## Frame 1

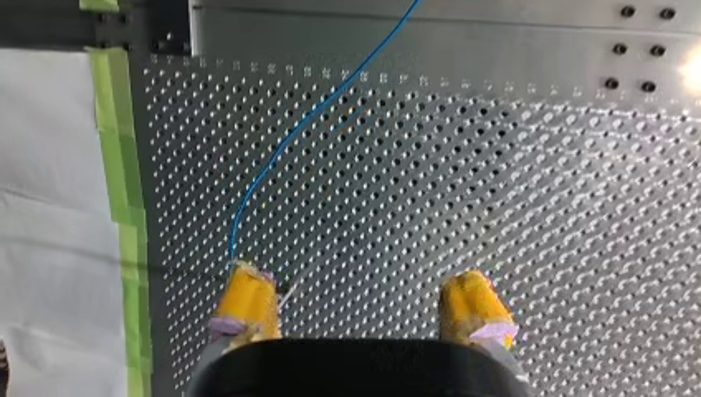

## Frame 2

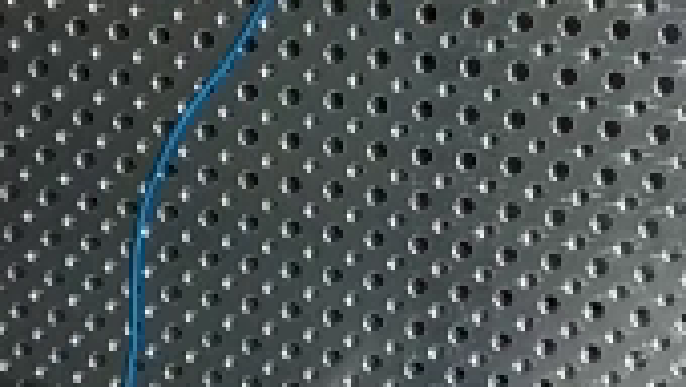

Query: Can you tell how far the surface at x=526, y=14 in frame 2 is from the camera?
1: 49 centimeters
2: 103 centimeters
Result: 1
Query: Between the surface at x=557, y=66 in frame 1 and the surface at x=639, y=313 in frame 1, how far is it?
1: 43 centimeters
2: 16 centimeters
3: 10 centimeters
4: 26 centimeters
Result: 4
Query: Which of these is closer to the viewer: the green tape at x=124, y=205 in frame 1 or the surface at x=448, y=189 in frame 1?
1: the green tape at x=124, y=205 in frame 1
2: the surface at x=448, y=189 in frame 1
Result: 2
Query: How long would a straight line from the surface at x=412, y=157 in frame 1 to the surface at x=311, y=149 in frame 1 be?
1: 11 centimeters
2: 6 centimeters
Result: 1
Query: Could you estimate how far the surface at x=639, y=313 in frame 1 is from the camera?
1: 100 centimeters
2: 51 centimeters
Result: 2
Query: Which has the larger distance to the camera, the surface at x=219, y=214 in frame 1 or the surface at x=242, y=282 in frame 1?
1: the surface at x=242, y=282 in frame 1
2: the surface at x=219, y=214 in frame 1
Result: 2
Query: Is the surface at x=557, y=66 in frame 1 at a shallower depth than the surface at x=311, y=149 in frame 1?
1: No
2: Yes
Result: 2
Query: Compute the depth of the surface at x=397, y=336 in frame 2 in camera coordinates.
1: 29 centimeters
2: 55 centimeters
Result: 2
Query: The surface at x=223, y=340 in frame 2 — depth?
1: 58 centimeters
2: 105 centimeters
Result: 1
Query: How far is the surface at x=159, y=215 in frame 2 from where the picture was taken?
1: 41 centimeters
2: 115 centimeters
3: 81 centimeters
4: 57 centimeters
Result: 4
